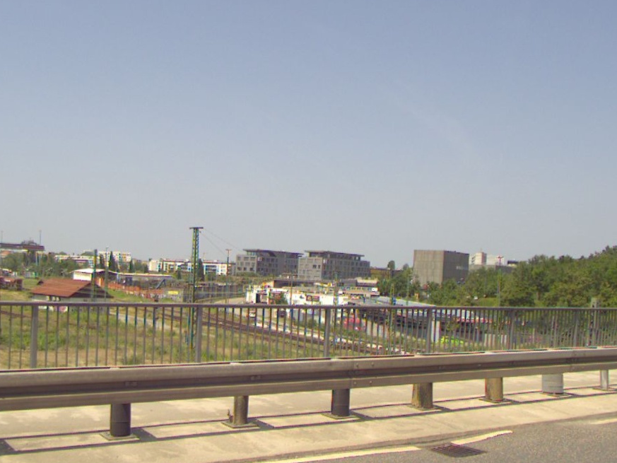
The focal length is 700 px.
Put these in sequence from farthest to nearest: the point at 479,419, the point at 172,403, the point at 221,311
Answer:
the point at 221,311
the point at 479,419
the point at 172,403

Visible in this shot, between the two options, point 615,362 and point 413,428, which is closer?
point 413,428

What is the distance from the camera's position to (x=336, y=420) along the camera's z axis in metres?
7.36

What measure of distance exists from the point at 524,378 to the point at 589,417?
218 centimetres

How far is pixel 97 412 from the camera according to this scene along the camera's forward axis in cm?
677

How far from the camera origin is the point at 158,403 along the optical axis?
287 inches

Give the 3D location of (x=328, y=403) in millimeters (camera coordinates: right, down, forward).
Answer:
(210, 1846, 7726)

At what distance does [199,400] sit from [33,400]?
2574 mm

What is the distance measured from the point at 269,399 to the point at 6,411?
3.02 metres

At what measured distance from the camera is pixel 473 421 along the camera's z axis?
26.4ft

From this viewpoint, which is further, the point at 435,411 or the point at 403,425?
the point at 435,411

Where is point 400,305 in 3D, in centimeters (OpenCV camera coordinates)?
(156, 124, 1239)

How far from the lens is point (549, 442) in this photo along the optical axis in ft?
24.5

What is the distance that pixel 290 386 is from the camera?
7.02 metres

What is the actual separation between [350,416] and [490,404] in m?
2.23

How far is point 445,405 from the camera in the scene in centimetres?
859

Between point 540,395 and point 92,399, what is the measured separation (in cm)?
637

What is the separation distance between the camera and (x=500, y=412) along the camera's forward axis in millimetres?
8571

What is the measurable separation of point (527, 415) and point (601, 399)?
190 centimetres

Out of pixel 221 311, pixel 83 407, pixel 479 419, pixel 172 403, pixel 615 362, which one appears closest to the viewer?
pixel 83 407

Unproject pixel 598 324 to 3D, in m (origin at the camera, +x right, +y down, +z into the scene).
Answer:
(6.40, 2.05, 16.55)

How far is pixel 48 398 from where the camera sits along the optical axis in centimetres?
544

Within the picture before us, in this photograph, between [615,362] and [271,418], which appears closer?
[271,418]
